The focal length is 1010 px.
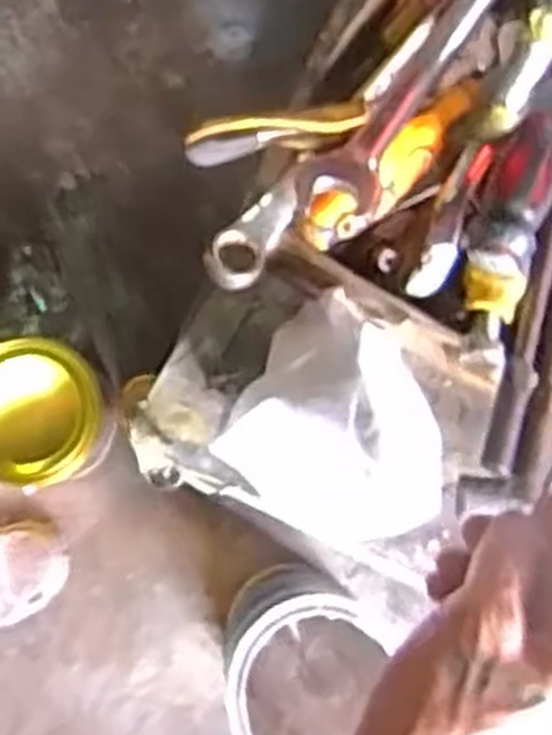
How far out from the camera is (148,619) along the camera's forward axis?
1310 mm

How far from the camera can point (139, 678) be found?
1.301 meters

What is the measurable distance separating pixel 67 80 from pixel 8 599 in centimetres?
66.8

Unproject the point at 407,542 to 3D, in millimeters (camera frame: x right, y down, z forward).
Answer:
(68, 90, 569)

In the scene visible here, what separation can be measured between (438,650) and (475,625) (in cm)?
1.6

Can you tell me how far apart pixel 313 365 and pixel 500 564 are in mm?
136

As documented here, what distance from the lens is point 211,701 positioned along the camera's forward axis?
4.252ft

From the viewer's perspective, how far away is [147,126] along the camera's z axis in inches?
52.63

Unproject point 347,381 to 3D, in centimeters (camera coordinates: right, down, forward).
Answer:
(3.4, 0.5, 51.1)

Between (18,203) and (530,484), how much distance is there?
1.018 metres

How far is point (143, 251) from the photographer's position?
1.343 m

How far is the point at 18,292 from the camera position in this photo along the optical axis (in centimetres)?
133.2

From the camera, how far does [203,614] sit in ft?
4.283

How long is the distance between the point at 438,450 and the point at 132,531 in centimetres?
80.7

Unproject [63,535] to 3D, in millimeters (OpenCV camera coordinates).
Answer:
(-263, 201, 1272)

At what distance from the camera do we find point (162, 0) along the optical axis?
1.346 meters

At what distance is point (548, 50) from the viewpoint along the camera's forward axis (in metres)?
0.448
